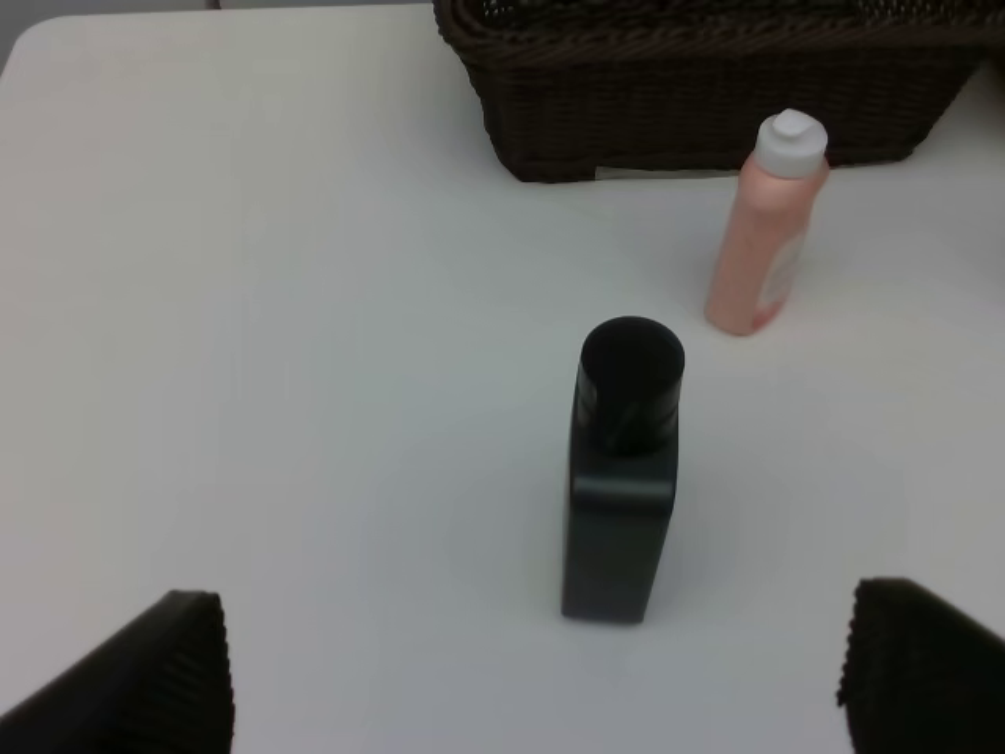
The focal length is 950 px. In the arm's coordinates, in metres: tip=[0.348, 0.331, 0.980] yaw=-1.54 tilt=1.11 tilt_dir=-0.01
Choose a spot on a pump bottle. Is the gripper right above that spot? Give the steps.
Pump bottle: at (622, 517)
Spot straight below the gripper: below the image
Error right in the image ≈ 0.042 m
Error up in the image ≈ 0.104 m
Image right, in the arm's axes = (cos(yaw), sin(yaw)) = (cos(-1.54), sin(-1.54)) = (0.031, -1.000)
Image up, in the arm's axes = (-sin(yaw), cos(yaw)) = (1.000, 0.031)
Move = error right × image right + error up × image up = 0.042 × (0.031, -1.000) + 0.104 × (1.000, 0.031) = (0.105, -0.039) m
Goal = tip + move = (0.348, 0.331) + (0.105, -0.039) = (0.453, 0.292) m
Length of the move = √(0.105² + (-0.039)²) = 0.112 m
Lined up (within 0.02 m)? 0.112 ≥ 0.02, so no
